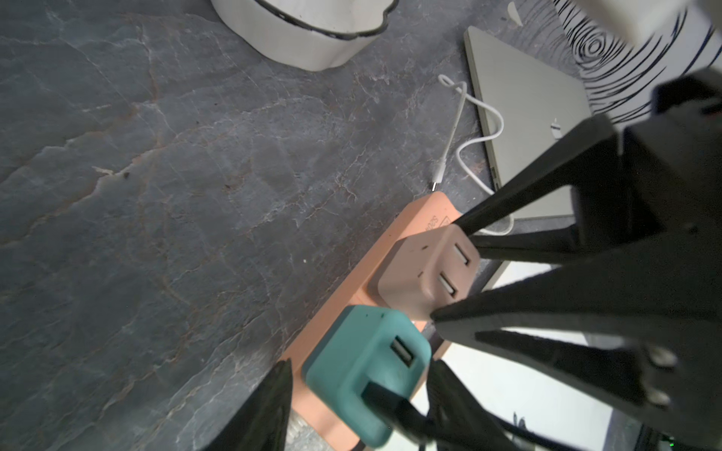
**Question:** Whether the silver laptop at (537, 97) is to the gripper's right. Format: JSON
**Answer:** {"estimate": true}

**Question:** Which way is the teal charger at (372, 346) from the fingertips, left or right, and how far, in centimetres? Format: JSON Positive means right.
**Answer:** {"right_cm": 0.5}

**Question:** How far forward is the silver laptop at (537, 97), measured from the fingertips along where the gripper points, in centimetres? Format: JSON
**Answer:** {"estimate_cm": 31.2}

